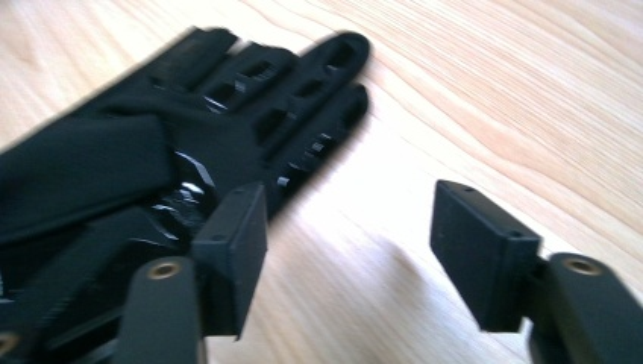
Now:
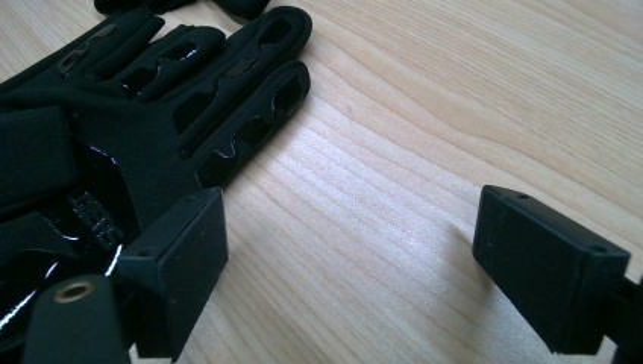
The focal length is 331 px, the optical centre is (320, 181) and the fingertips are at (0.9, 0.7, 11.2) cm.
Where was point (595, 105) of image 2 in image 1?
[624, 141]
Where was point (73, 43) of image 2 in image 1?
[159, 55]
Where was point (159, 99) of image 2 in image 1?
[240, 113]
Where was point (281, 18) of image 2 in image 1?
[343, 42]
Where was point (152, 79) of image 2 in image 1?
[232, 94]
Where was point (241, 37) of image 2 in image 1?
[309, 59]
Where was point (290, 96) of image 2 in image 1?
[351, 115]
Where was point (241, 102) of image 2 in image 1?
[310, 119]
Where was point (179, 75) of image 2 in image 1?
[255, 91]
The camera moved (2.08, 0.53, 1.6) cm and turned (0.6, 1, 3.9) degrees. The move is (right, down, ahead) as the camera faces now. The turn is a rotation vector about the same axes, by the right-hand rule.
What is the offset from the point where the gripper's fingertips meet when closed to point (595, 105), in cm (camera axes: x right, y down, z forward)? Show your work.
In image 1: (624, 141)
Lens distortion: small
Corrected for the turn = (624, 141) rotated by (-0.6, -1, -3.9) degrees = (610, 125)
Parallax in y = 125 - 105 = 20 px
Pixels from centre = 125 - 181 = -56 px
Depth = (focal length * move down - pixels from centre * move ahead) / parallax = (331 * 0.53 - (-56) * 1.6) / 20 = (175.43 - (-89.6)) / 20 = 265.03 / 20 = 13.3 cm
Right of the camera ≈ 11.2 cm
Down from the camera ≈ -3.1 cm
From the fingertips = (right, down, depth) - fingertips = (11.2, -3.1, 13.3) - (0.9, 0.7, 11.2) = (10.3, -3.8, 2.1) cm
If I closed now, would that point be between the fingertips? no
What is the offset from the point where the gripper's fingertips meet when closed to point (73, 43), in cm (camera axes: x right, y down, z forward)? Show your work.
In image 1: (159, 55)
Lens distortion: small
Corrected for the turn = (159, 55) rotated by (-0.6, -1, -3.9) degrees = (144, 69)
Parallax in x = 144 - 73 = 71 px
Pixels from centre = 144 - 320 = -176 px
Depth = (focal length * move right - pixels from centre * move ahead) / parallax = (331 * 2.08 - (-176) * 1.6) / 71 = (688.48 - (-281.6)) / 71 = 970.08 / 71 = 13.7 cm
Right of the camera ≈ -10.4 cm
Down from the camera ≈ -5.8 cm
From the fingertips = (right, down, depth) - fingertips = (-10.4, -5.8, 13.7) - (0.9, 0.7, 11.2) = (-11.3, -6.5, 2.5) cm
If I closed now, would that point be between the fingertips? no
